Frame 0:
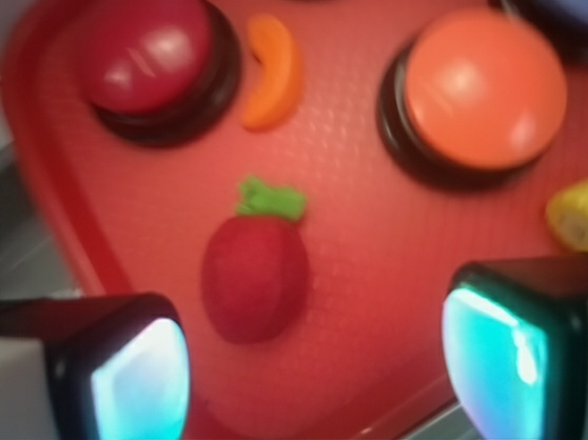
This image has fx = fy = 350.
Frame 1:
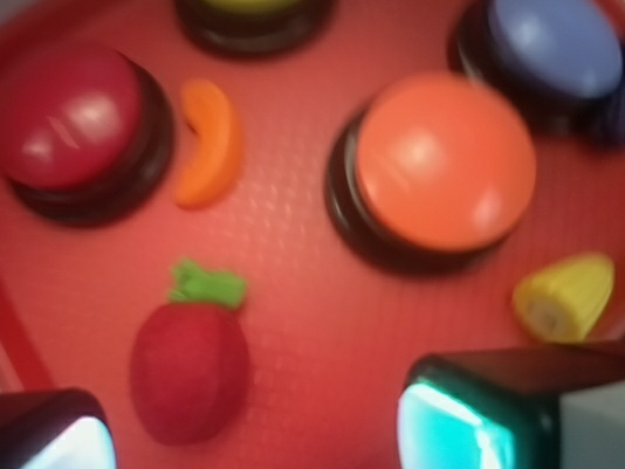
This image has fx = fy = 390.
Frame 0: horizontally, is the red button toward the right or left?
Right.

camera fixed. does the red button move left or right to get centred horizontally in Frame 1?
Left.

